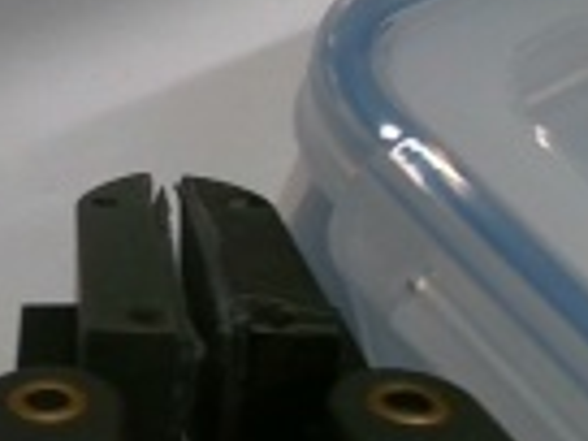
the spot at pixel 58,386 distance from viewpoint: 3 inches.
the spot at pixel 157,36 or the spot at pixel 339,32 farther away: The spot at pixel 157,36.
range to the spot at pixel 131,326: 3 inches.
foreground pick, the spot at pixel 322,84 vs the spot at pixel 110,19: The spot at pixel 322,84.
